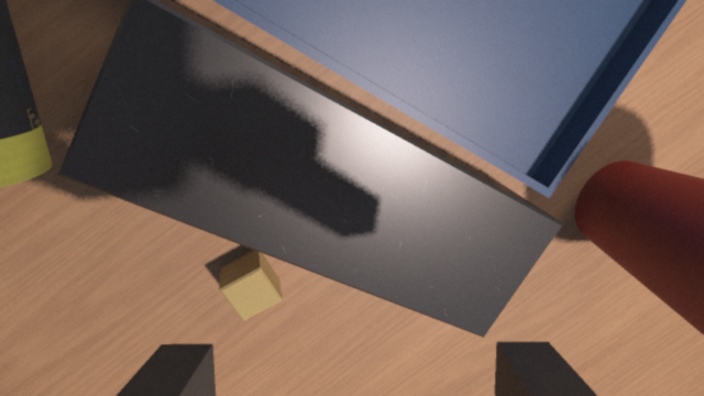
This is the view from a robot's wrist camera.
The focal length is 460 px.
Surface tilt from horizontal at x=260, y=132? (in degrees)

0

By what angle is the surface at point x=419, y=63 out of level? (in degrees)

0

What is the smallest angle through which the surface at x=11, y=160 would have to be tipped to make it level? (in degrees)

52

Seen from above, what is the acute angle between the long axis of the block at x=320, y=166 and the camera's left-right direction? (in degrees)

30

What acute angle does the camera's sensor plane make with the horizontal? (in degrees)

25

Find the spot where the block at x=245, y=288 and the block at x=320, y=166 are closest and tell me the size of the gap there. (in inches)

0.8

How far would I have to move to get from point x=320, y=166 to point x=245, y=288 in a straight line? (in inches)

3.0

